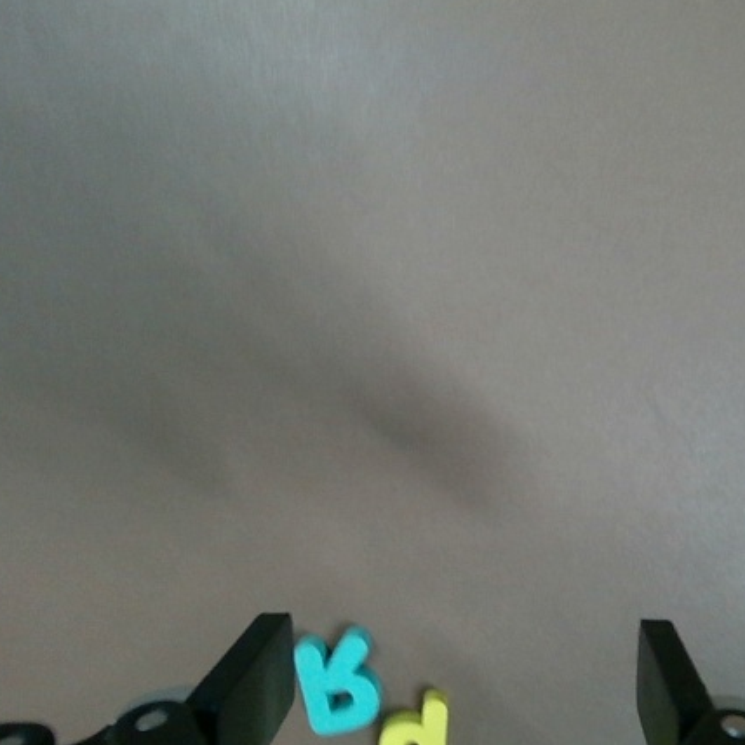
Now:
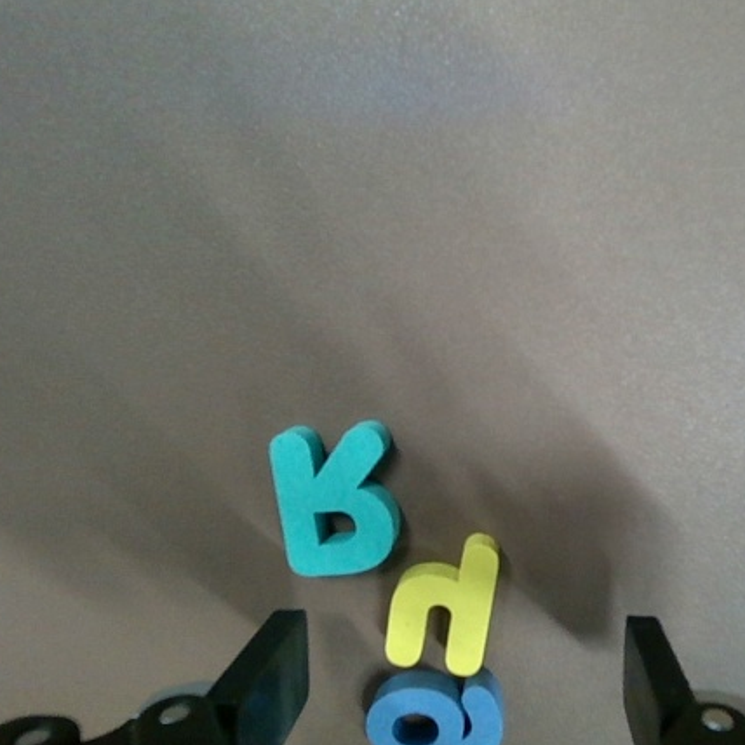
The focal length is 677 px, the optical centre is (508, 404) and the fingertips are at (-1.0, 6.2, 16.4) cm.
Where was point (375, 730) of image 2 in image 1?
out of view
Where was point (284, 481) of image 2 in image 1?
[304, 675]
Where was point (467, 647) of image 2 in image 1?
out of view
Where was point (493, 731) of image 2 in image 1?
out of view
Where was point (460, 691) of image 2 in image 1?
out of view
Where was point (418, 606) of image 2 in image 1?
[397, 743]
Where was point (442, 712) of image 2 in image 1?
out of view
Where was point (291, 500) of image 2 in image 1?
[310, 687]
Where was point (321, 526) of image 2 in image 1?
[331, 701]
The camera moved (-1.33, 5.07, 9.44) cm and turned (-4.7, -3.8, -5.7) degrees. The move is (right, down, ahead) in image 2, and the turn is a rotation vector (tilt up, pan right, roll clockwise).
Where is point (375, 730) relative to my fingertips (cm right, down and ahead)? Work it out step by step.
Same point in image 1: out of view, so can't triangulate
Depth ≈ 16.0 cm
Right of the camera = (x - centre x) * depth / focal length = (375 - 508) * 16.0 / 677 = -3.1 cm
Down from the camera = (y - centre y) * depth / focal length = (730 - 404) * 16.0 / 677 = 7.7 cm
From the fingertips = (right, down, depth) - fingertips = (-3.1, 7.7, 16.0) - (-1.0, 6.2, 16.4) = (-2.1, 1.5, -0.4) cm
Between the fingers? maybe
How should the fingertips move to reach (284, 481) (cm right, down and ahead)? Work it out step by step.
Same point in image 1: (304, 675)
Lens distortion: small
Corrected for the turn = (304, 675) rotated by (4.7, 3.8, 5.7) degrees = (335, 590)
Disparity in y = 590 - 481 = 109 px
Pixels from centre = 590 - 404 = 186 px
Depth = (focal length * move down - pixels from centre * move ahead) / disparity = (677 * 5.07 - 186 * 9.44) / 109 = (3432.39 - 1755.84) / 109 = 1676.55 / 109 = 15.4 cm
Right of the camera = (x - centre x) * depth / focal length = (284 - 508) * 15.4 / 677 = -5.1 cm
Down from the camera = (y - centre y) * depth / focal length = (481 - 404) * 15.4 / 677 = 1.8 cm
From the fingertips = (right, down, depth) - fingertips = (-5.1, 1.8, 15.4) - (-1.0, 6.2, 16.4) = (-4.1, -4.4, -1.0) cm
Between the fingers? no
